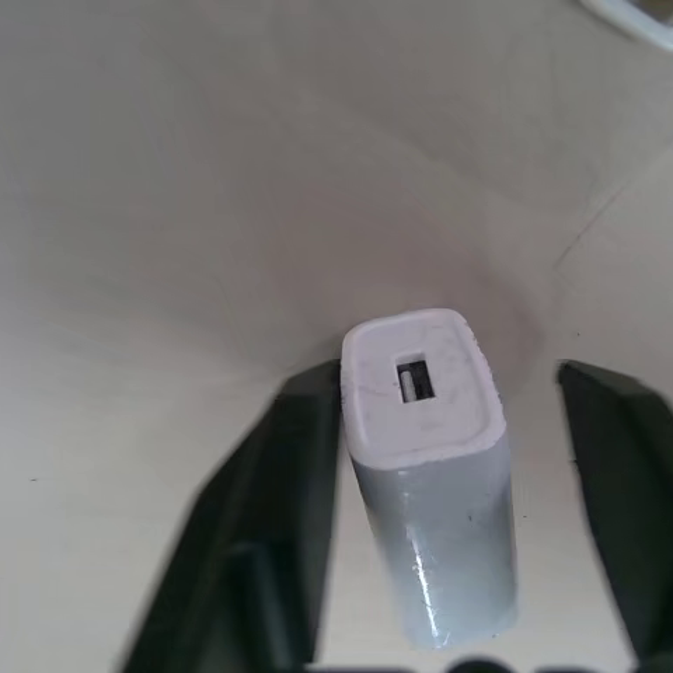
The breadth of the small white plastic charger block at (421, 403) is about 2 centimetres.
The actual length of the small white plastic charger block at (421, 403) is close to 6 centimetres.
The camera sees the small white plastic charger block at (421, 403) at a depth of 8 centimetres.
